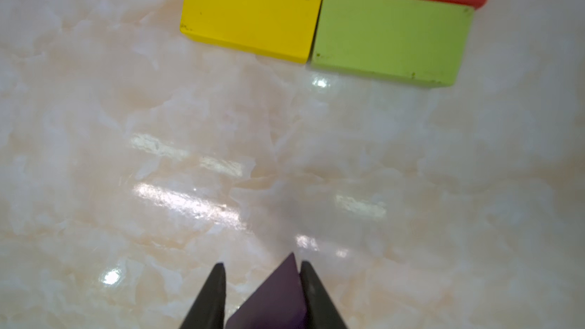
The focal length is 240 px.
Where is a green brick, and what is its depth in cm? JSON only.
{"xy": [391, 37], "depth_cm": 10.2}
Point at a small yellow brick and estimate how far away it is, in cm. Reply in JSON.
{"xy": [249, 10], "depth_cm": 10.6}
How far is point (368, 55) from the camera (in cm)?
10.3
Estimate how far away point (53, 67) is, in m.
0.135
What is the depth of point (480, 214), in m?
0.121
